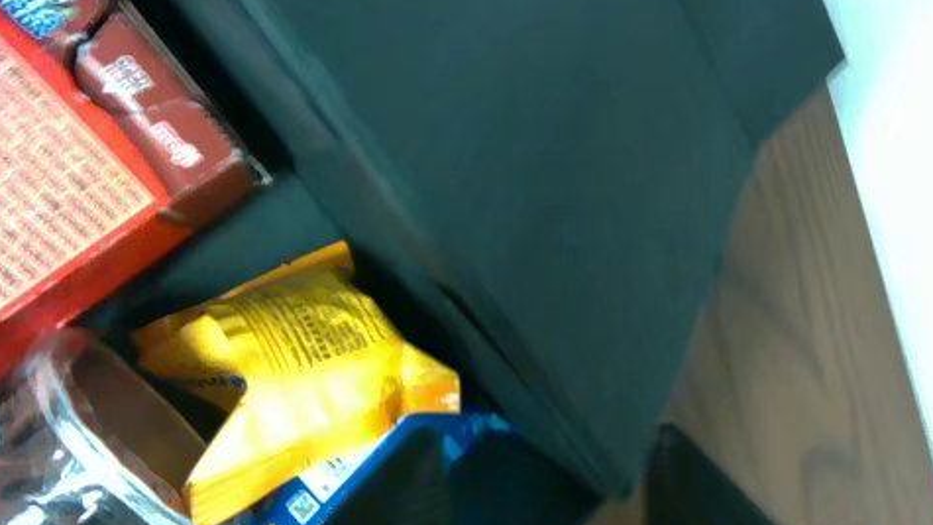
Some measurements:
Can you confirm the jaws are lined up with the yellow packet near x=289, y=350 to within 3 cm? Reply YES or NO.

NO.

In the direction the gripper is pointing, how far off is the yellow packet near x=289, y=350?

5.7 cm along the approach axis.

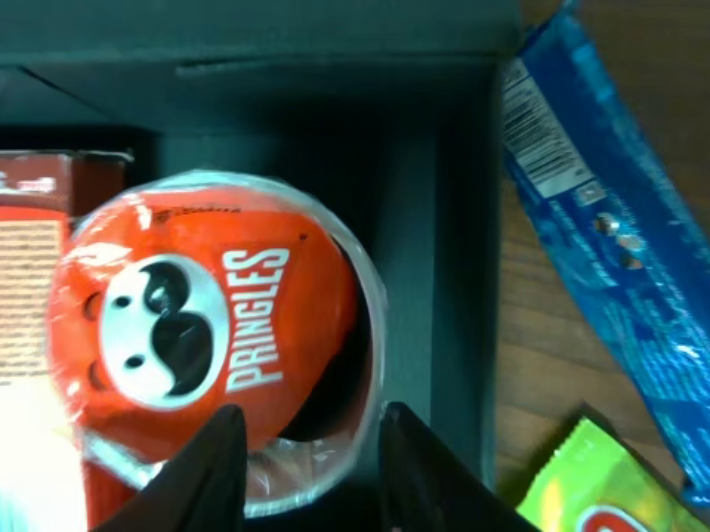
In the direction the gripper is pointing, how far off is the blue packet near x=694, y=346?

5.5 cm along the approach axis.

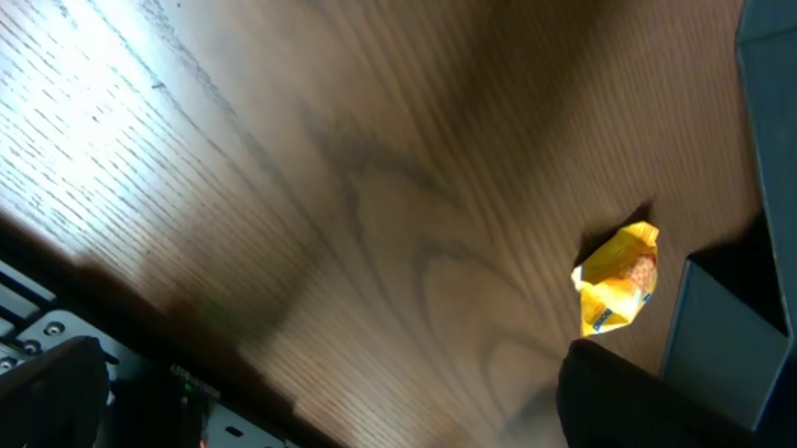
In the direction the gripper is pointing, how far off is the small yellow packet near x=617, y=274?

18.6 cm along the approach axis.

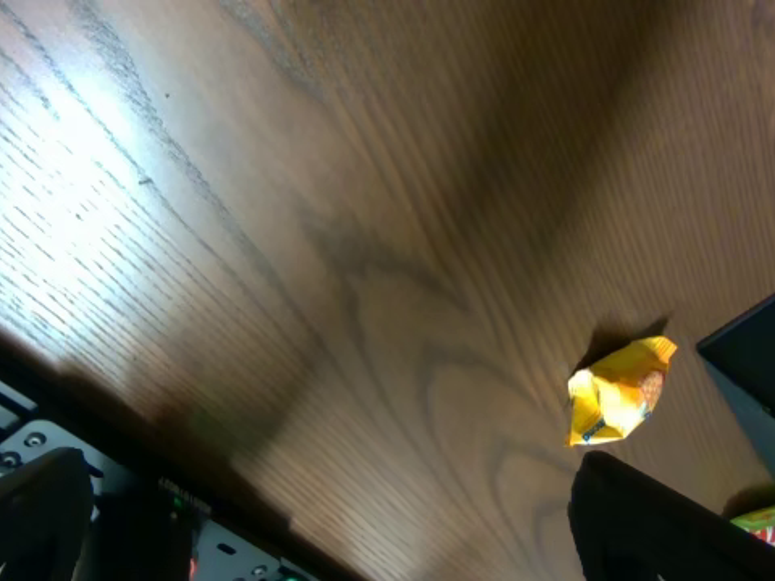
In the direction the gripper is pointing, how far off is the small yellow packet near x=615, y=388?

18.9 cm along the approach axis.

